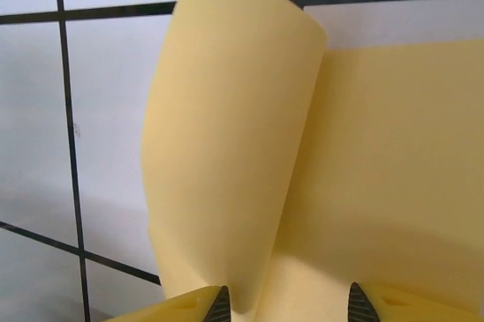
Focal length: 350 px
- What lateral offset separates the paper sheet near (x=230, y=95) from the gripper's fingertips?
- 1.5 centimeters to the left
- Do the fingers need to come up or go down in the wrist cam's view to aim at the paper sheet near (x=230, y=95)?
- up
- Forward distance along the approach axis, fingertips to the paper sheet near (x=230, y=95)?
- 2.0 centimeters
